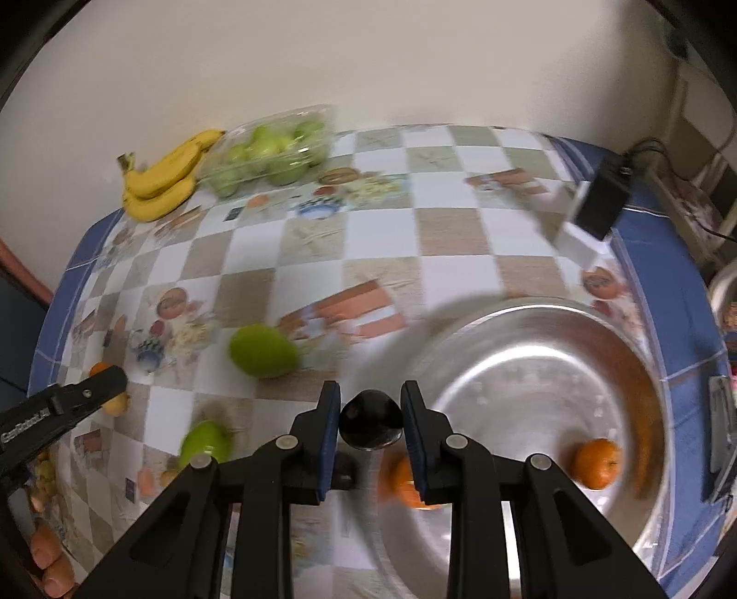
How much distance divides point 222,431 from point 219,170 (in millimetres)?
300

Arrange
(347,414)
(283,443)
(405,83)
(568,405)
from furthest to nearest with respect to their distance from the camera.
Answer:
(405,83) > (568,405) > (347,414) > (283,443)

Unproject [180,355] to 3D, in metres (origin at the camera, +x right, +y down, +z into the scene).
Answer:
(-0.180, 0.038, 0.227)

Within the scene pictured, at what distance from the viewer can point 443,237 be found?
24.1 centimetres

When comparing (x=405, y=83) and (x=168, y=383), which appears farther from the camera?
(x=405, y=83)

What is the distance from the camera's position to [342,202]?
0.910 feet

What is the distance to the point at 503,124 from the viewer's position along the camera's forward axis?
1.033 ft

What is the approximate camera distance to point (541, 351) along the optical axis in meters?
0.179

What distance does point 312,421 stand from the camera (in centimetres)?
9.1

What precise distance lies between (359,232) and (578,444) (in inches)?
10.19

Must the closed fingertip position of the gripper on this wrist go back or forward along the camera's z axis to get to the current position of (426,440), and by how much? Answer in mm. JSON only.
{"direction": "back", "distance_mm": 49}

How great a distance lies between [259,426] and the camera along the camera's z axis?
0.623ft

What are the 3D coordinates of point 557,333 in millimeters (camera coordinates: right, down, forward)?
(139, 12, 173)

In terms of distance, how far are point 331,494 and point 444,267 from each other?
194 millimetres

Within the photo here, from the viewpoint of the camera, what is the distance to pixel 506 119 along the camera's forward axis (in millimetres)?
307

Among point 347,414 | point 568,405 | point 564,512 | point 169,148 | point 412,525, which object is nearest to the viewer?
point 564,512

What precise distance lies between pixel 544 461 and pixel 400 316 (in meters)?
0.158

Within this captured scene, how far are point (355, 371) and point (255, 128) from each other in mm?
376

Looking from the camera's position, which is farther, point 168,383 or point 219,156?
point 219,156

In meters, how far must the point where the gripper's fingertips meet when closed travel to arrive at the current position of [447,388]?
0.073

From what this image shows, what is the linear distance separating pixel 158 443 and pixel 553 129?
65.0 centimetres

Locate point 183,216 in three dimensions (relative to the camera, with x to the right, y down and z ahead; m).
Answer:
(-0.270, -0.148, 0.333)

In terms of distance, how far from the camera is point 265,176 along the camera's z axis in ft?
1.099

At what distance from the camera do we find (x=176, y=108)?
11.21 inches

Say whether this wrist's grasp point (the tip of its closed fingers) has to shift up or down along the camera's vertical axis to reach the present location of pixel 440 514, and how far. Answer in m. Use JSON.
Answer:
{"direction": "down", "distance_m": 0.091}

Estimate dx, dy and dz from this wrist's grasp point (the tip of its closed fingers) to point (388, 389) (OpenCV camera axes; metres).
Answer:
(0.014, 0.014, 0.062)

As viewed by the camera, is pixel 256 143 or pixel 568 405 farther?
pixel 256 143
